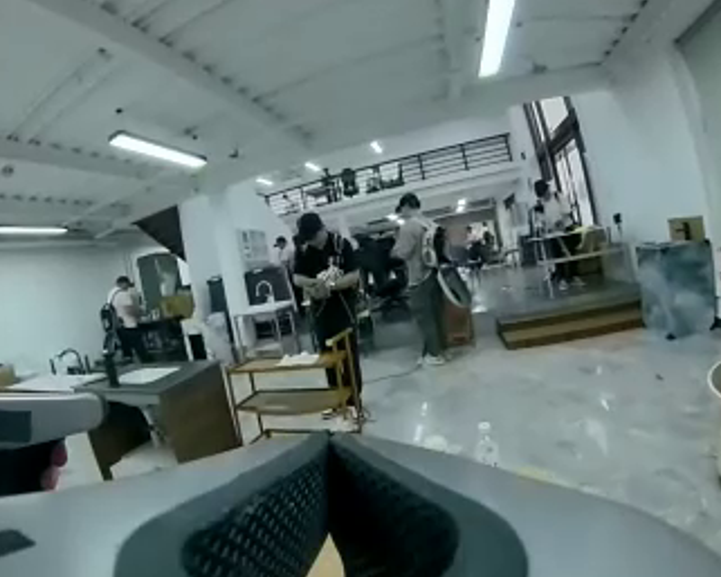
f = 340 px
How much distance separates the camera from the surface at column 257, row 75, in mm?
Maybe 2462 mm.
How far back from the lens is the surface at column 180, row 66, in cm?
Estimated at 191.3 cm.
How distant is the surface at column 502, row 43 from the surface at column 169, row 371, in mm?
My estimate is 3065 mm.
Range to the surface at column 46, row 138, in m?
2.255 m or so.
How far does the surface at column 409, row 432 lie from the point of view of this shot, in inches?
83.8 in, roughly.
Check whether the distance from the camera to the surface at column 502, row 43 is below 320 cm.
yes
